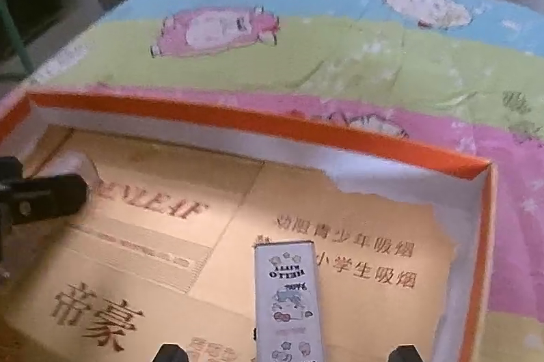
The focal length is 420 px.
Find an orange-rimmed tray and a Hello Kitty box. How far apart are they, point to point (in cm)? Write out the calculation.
Orange-rimmed tray: at (476, 213), depth ≈ 17.1 cm
Hello Kitty box: at (293, 343), depth ≈ 14.7 cm
Difference across the image ≈ 9.3 cm
Depth difference = 17.1 - 14.7 = 2.4 cm
Total distance = √(difference across the image² + depth difference²) = √(9.3² + 2.4²) = 9.6 cm
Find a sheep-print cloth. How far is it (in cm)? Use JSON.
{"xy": [368, 63], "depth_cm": 28.1}
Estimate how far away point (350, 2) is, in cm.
35.3
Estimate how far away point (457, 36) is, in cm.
30.8
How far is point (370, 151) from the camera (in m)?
0.190
